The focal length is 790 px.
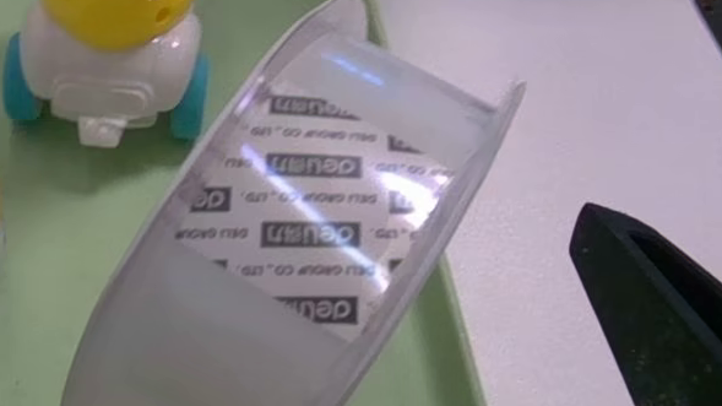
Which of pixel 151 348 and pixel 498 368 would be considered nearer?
pixel 151 348

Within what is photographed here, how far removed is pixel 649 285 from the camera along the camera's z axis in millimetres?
110

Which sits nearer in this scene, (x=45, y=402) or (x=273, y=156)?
(x=273, y=156)

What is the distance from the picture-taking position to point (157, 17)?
20.4 centimetres

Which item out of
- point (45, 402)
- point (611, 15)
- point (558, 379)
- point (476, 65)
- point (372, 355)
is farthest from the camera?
point (611, 15)

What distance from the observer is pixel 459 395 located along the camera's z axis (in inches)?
8.13

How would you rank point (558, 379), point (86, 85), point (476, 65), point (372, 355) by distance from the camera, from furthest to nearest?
point (476, 65) → point (558, 379) → point (86, 85) → point (372, 355)

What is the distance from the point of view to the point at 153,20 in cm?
20.2

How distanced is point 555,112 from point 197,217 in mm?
202

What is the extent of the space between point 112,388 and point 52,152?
129 millimetres

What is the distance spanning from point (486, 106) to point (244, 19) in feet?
0.52

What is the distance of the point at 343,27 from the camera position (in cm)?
14.1

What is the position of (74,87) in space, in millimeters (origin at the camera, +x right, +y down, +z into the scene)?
(-76, -31, 201)

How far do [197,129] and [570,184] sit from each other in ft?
0.40

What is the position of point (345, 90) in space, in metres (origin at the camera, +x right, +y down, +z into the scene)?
(-0.003, -0.017, 0.125)

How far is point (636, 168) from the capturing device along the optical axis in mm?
282

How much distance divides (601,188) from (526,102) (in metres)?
0.04

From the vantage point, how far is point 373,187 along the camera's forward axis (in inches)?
4.52

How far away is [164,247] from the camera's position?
10.8cm

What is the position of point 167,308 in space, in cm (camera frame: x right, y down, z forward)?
(-2.7, 1.5, 10.8)

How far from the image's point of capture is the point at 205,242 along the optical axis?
108mm

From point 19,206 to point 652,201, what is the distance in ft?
0.65

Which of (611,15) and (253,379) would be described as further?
(611,15)
